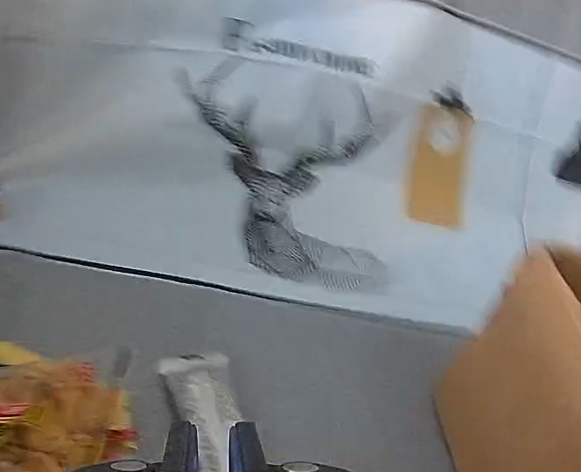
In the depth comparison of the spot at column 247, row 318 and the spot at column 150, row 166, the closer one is the spot at column 247, row 318.
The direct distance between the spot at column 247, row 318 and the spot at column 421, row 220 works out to 22.6cm.
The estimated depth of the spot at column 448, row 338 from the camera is 48.1cm.
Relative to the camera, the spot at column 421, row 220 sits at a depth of 58.1cm.
